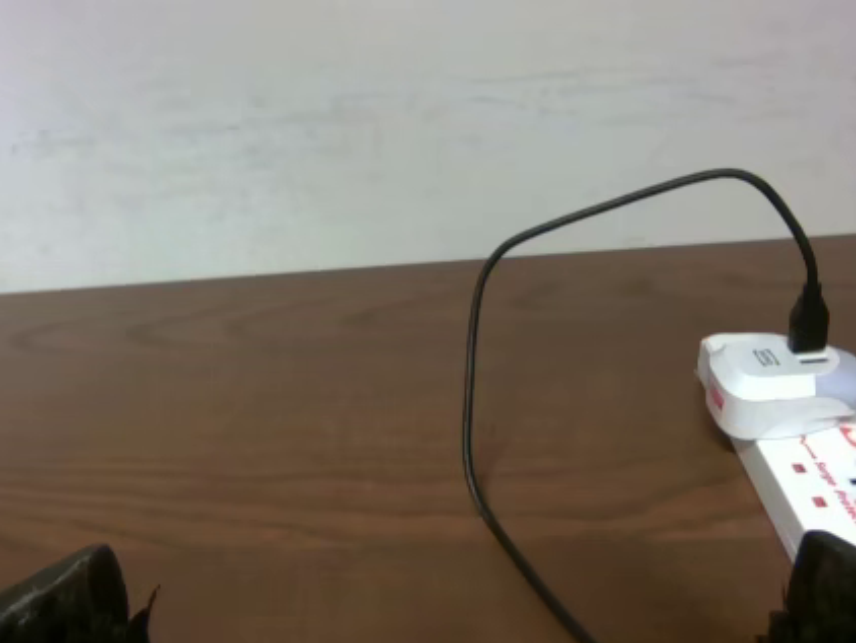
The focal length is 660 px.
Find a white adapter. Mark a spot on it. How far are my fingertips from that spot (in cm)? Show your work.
Where the fingertips would meet: at (442, 603), depth ≈ 9.5 cm
White adapter: at (781, 392), depth ≈ 31.6 cm
Ahead = object depth - fingertip depth = 31.6 - 9.5 = 22.1 cm
Right of the fingertips ≈ 16.3 cm
Down from the fingertips ≈ -2.0 cm
Straight-line distance = √(ahead² + right² + down²) = √(22.1² + 16.3² + (-2.0)²) = 27.5 cm
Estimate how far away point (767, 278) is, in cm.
49.9
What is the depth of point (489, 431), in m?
0.386
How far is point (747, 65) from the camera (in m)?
0.523
